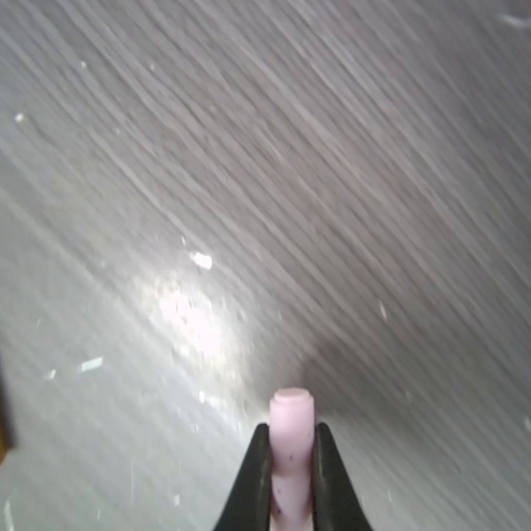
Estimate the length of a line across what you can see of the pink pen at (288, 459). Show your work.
Real size: about 1.0 cm
Edges: (272, 459), (311, 459)
Apparent size = 311 - 272 = 39 px
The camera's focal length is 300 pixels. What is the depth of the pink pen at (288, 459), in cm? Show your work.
Depth = focal length * real size / apparent size = 300 * 1.0 / 39 = 7.7 cm
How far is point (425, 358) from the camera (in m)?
0.10
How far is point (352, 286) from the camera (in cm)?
9.7
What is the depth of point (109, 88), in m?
0.09
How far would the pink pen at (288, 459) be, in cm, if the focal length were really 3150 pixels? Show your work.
Depth = focal length * real size / apparent size = 3150 * 1.0 / 39 = 80.8 cm
